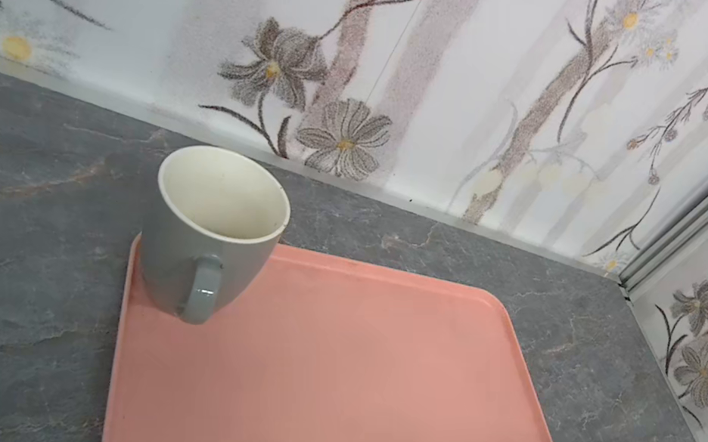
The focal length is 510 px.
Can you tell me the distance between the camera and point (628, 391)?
2.031 feet

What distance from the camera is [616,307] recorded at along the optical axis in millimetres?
747

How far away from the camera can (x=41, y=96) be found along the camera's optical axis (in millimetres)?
514

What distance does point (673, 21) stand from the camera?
55.8 centimetres

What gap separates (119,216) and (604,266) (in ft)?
2.48

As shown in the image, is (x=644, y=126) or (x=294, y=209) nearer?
(x=294, y=209)

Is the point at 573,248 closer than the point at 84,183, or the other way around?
the point at 84,183

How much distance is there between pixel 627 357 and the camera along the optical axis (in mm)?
671

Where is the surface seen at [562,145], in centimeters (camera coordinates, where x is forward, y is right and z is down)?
(67.1, 29.2, -10.2)

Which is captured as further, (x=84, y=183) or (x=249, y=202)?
(x=84, y=183)

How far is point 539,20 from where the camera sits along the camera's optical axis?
555mm

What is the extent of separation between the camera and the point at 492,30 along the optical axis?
0.56 metres

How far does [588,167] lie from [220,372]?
1.841 feet

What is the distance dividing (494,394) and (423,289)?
13.2 cm

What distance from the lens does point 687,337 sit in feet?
2.44

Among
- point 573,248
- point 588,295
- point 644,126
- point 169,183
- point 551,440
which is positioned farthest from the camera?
point 573,248

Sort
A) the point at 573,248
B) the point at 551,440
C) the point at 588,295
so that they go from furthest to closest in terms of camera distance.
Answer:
the point at 573,248 → the point at 588,295 → the point at 551,440

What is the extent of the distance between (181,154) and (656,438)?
625 mm

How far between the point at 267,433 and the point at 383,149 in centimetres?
36.1

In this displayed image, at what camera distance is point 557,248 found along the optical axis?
2.658 feet

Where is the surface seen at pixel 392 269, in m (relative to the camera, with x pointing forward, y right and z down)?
(0.543, 0.045, 0.048)

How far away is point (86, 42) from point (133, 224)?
183mm

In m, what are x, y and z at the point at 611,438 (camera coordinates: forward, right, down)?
(0.543, 0.309, 0.249)
